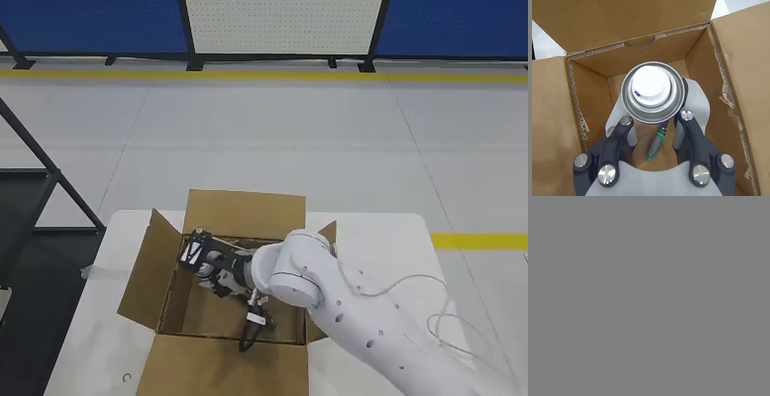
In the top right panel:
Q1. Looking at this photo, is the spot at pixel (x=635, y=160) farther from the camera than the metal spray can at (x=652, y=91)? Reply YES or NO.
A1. YES

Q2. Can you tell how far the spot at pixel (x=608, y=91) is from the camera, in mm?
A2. 328mm

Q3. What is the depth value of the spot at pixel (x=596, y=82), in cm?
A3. 26.5cm

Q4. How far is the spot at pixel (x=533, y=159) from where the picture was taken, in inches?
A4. 6.7in

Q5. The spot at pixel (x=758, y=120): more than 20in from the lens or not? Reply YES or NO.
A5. NO

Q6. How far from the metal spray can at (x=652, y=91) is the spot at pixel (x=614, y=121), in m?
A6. 0.041m

